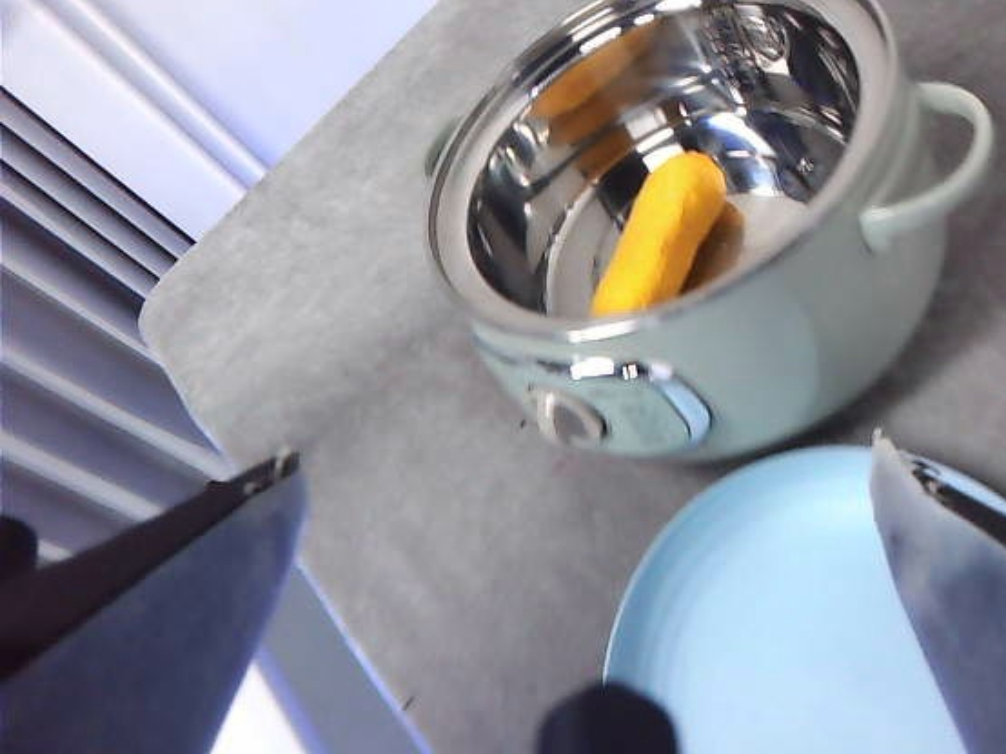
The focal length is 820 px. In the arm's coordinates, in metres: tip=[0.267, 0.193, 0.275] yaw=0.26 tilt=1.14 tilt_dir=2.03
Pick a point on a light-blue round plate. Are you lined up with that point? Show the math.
Light-blue round plate: pixel (763, 645)
Where the gripper would land, going straight down: below the picture
Error right in the picture: about -0.025 m
Error up in the picture: about 0.061 m
Picture right, in the arm's axes = (cos(yaw), sin(yaw)) = (cos(0.26), sin(0.26)) = (0.966, 0.257)
Picture up, in the arm's axes = (-sin(yaw), cos(yaw)) = (-0.257, 0.966)
Move = error right * picture right + error up * picture up = -0.025 * (0.966, 0.257) + 0.061 * (-0.257, 0.966) = (-0.040, 0.053) m
Target = tip + move = (0.267, 0.193) + (-0.040, 0.053) = (0.227, 0.246) m
Length of the move = sqrt((-0.040)^2 + 0.053^2) = 0.066 m
Lined up (within 0.02 m)? 0.066 >= 0.02, so no
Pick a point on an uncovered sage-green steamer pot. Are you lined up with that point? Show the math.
Uncovered sage-green steamer pot: pixel (763, 346)
Where the gripper would land, going straight down: below the picture
Error right in the picture: about 0.011 m
Error up in the picture: about 0.141 m
Picture right, in the arm's axes = (cos(yaw), sin(yaw)) = (cos(0.26), sin(0.26)) = (0.966, 0.257)
Picture up, in the arm's axes = (-sin(yaw), cos(yaw)) = (-0.257, 0.966)
Move = error right * picture right + error up * picture up = 0.011 * (0.966, 0.257) + 0.141 * (-0.257, 0.966) = (-0.026, 0.139) m
Target = tip + move = (0.267, 0.193) + (-0.026, 0.139) = (0.241, 0.332) m
Length of the move = sqrt((-0.026)^2 + 0.139^2) = 0.141 m
Lined up (within 0.02 m)? 0.141 >= 0.02, so no
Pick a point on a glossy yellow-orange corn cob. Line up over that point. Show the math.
Glossy yellow-orange corn cob: pixel (663, 233)
Where the gripper would land, going straight down: below the picture
Error right in the picture: about -0.031 m
Error up in the picture: about 0.238 m
Picture right, in the arm's axes = (cos(yaw), sin(yaw)) = (cos(0.26), sin(0.26)) = (0.966, 0.257)
Picture up, in the arm's axes = (-sin(yaw), cos(yaw)) = (-0.257, 0.966)
Move = error right * picture right + error up * picture up = -0.031 * (0.966, 0.257) + 0.238 * (-0.257, 0.966) = (-0.091, 0.222) m
Target = tip + move = (0.267, 0.193) + (-0.091, 0.222) = (0.176, 0.415) m
Length of the move = sqrt((-0.091)^2 + 0.222^2) = 0.240 m
Already lined up (within 0.02 m)? 0.240 >= 0.02, so no
